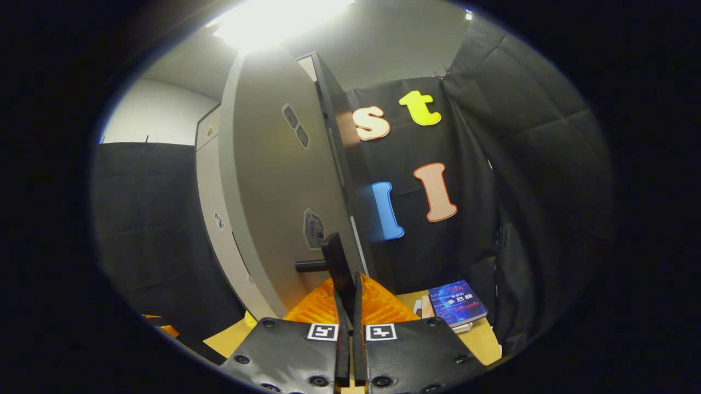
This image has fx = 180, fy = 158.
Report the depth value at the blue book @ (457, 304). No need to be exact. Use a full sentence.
The distance between the camera and the blue book @ (457, 304) comes out to 46 centimetres.
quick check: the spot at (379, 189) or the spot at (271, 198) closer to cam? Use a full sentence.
Between the spot at (379, 189) and the spot at (271, 198), the lens is nearest to the spot at (271, 198).
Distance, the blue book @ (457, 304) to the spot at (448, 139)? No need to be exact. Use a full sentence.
The estimated distance from the spot at (448, 139) to the blue book @ (457, 304) is 89 centimetres.
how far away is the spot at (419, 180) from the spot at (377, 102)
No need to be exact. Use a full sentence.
As the crow flies, the spot at (377, 102) to the spot at (419, 180) is 55 centimetres.
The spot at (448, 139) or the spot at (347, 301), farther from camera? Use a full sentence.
In terms of distance to the camera, between the spot at (448, 139) and the spot at (347, 301) the larger belongs to the spot at (448, 139).
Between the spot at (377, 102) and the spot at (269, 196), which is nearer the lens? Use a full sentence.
Weighing the spot at (269, 196) against the spot at (377, 102) for camera distance, the nearer is the spot at (269, 196).
